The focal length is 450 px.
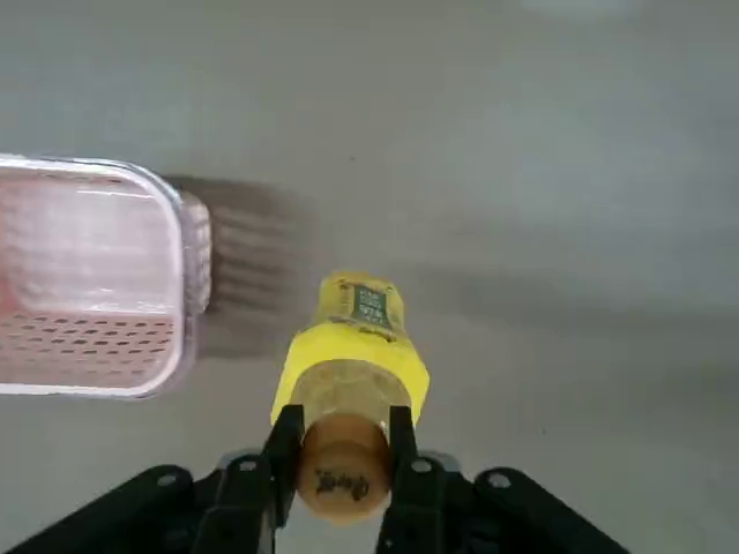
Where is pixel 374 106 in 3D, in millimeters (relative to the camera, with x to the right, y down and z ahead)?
(4, -203, 513)

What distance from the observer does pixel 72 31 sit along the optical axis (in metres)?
0.472

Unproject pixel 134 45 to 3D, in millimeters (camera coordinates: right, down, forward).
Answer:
(-256, -258, 480)

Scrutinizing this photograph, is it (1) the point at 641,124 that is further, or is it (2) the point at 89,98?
(1) the point at 641,124

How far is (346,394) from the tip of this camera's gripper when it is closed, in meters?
0.012

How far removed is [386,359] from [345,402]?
3.5cm

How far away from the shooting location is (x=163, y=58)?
0.485 m

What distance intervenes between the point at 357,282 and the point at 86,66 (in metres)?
0.419

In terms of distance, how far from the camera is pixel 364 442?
138mm

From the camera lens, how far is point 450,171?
1.757ft

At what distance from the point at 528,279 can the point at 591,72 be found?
0.844 feet

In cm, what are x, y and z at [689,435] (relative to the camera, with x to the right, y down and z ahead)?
(46.3, 22.2, 64.6)

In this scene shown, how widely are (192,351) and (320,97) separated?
12.28 inches

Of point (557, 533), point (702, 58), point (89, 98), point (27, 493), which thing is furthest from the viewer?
point (27, 493)

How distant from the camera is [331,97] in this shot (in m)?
0.507

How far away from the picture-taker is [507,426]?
2.019 ft

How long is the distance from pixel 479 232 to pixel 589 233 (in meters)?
0.144

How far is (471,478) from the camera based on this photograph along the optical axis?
62.8 centimetres

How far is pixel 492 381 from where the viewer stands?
1.964 ft

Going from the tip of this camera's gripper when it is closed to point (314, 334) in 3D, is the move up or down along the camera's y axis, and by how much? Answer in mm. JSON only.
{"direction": "up", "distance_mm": 29}

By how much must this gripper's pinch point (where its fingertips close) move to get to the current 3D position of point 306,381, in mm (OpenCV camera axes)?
(-16, -13, 14)

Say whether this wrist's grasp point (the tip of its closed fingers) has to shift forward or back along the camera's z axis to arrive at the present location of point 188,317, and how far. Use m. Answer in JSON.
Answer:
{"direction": "forward", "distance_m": 0.213}

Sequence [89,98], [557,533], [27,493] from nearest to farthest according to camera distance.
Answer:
[557,533], [89,98], [27,493]

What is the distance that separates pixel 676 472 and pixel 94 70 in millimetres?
927

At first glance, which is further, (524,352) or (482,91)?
(524,352)

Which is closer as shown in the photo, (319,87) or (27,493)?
(319,87)

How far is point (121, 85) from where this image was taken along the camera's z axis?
487mm
